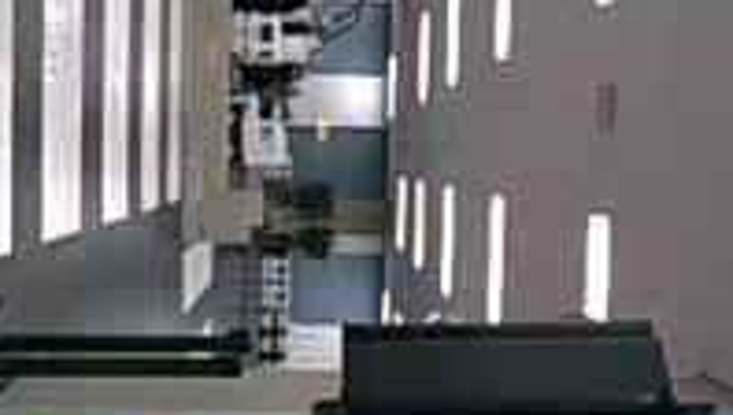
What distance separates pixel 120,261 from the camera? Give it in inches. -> 167.8 in
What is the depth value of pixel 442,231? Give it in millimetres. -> 8717 mm
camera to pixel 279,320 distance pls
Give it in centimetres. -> 1047.2 cm
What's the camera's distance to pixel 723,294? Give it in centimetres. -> 316.8 cm
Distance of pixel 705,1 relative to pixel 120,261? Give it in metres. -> 3.087 m
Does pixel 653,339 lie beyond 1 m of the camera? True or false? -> true
